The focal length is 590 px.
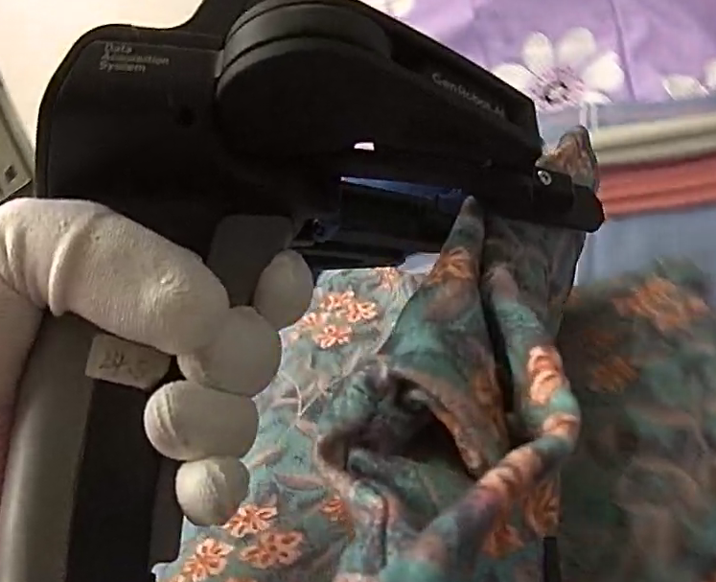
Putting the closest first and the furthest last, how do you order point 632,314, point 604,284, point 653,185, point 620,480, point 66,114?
point 66,114, point 620,480, point 632,314, point 604,284, point 653,185

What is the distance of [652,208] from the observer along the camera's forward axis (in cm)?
33.9

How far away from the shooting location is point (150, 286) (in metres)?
0.110

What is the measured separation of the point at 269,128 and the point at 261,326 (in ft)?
0.140

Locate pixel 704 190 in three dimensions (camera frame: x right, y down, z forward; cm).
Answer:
(21.0, -7.1, 32.0)

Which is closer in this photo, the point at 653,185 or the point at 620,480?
the point at 620,480

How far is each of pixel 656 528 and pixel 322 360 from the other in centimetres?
18.6

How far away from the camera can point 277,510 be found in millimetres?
219

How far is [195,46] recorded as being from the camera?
0.116 meters

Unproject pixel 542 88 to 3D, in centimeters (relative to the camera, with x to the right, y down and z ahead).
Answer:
(30.2, -36.6, 96.6)

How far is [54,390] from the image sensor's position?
0.366 ft

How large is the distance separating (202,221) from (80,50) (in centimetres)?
5.0

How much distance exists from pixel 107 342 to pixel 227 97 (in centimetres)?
5.5

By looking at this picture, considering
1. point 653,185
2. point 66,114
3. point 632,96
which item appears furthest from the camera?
point 632,96

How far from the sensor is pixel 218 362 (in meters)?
0.121

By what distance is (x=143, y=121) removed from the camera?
0.356 ft

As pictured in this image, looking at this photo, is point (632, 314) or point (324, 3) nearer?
point (324, 3)

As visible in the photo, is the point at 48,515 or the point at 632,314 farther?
the point at 632,314

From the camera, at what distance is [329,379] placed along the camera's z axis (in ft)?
0.917

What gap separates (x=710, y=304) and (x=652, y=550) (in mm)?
135

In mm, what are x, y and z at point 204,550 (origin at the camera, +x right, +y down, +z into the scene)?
(-66, 98, 215)

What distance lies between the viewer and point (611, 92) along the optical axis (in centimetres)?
90.1

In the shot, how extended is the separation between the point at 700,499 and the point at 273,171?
5.91 inches
